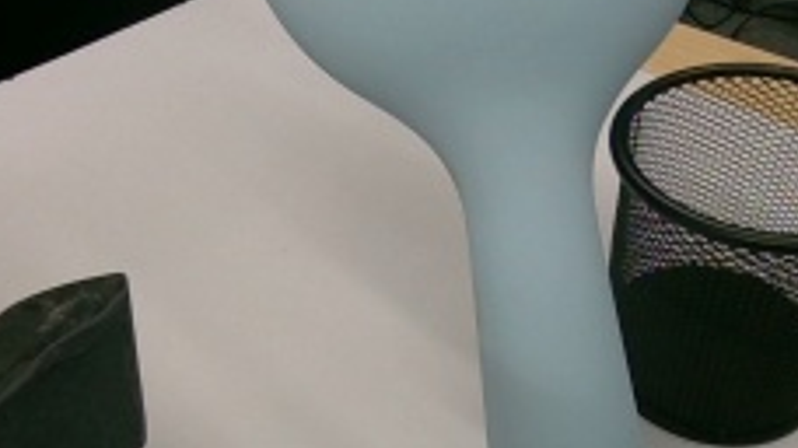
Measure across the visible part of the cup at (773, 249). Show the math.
Real span ≈ 12.4 cm
Edge pixels: (773, 68), (773, 439)
Span in the image = 439 - 68 = 371 px
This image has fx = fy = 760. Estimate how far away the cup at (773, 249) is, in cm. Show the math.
Depth = focal length × real span / span in the image = 760 × 12.4 / 371 = 25.4 cm
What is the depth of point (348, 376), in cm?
29.0
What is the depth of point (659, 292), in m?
0.231
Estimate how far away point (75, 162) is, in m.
0.399
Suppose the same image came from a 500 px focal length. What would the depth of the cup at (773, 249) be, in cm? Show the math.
Depth = focal length × real span / span in the image = 500 × 12.4 / 371 = 16.7 cm
